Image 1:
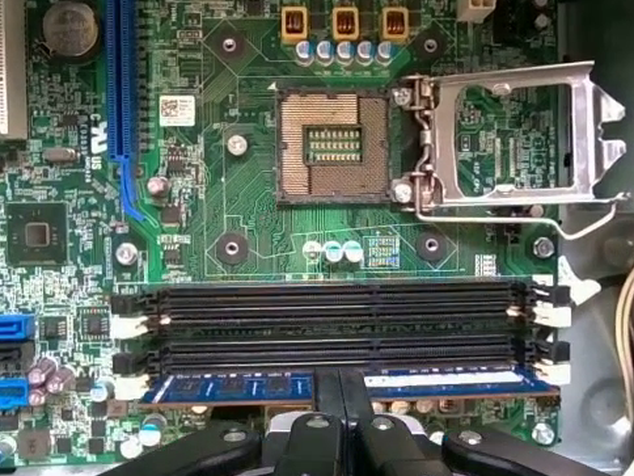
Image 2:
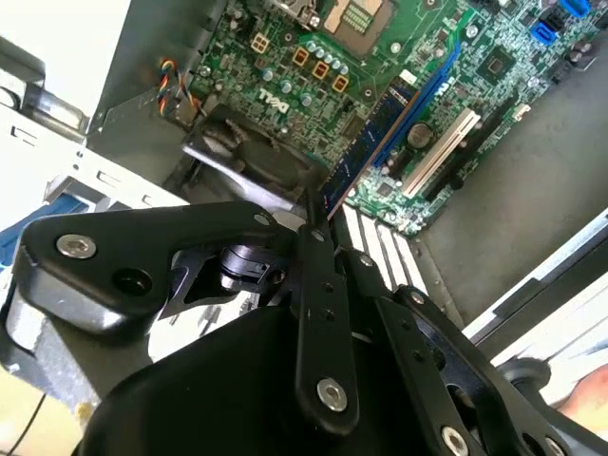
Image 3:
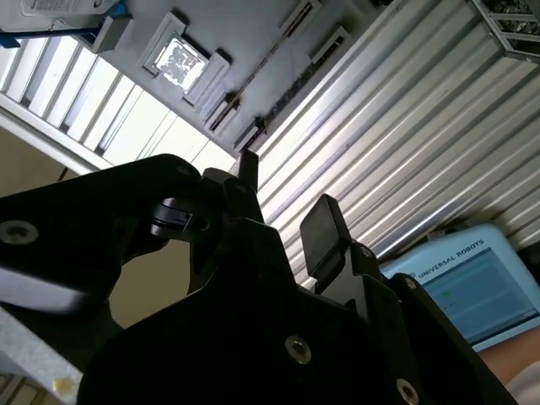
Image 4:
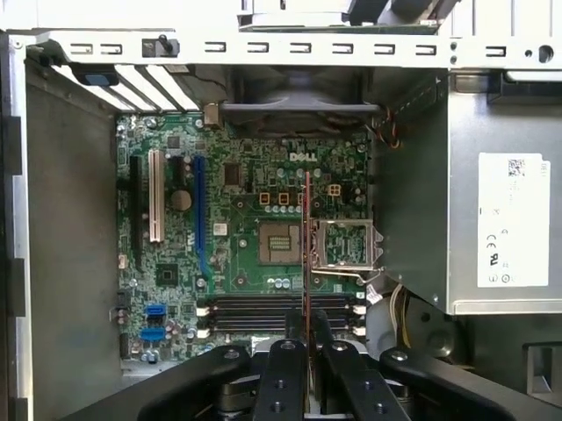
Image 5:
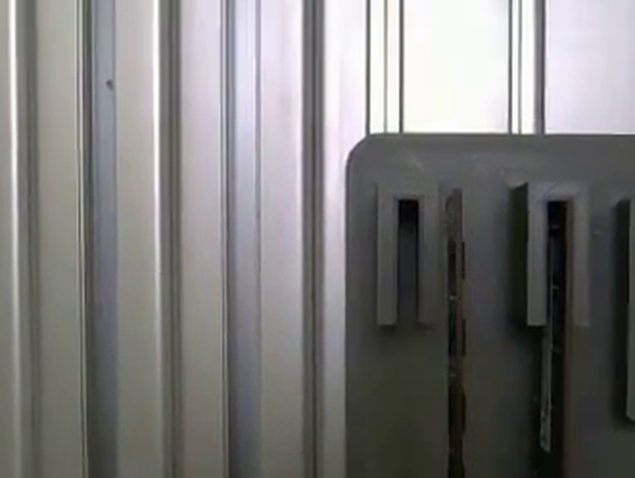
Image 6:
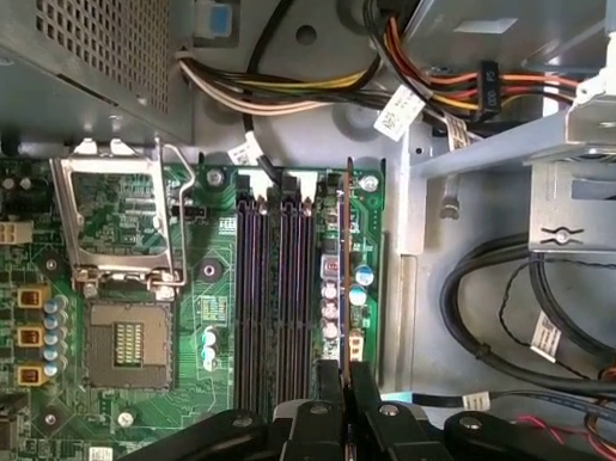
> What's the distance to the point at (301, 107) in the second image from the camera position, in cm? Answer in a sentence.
The point at (301, 107) in the second image sits about 31.0 cm away.
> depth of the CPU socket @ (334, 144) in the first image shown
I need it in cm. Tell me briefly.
Somewhere near 19.3 cm.
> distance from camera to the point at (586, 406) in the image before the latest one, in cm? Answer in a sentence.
That's 19.5 cm.
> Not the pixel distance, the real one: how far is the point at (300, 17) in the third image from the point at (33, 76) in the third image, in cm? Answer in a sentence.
The distance is about 25.7 cm.
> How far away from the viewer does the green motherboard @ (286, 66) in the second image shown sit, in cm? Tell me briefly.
Somewhere near 29.3 cm.
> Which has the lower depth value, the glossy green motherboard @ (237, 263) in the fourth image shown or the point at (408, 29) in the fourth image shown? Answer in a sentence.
It looks like the point at (408, 29) in the fourth image shown is nearer.
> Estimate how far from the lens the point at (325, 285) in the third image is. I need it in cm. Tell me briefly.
Depth: 12.4 cm.
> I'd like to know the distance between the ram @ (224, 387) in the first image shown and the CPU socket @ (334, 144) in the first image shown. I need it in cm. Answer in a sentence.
They're about 9.6 cm apart.
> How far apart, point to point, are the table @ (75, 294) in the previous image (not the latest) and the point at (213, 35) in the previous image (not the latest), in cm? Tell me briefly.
8.1 cm or so.
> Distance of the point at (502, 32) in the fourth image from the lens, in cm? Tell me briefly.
Around 35.3 cm.
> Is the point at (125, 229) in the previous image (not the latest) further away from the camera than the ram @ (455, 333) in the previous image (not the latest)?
Yes
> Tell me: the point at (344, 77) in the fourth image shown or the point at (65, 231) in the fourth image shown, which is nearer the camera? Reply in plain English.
Going with the point at (344, 77) in the fourth image shown.
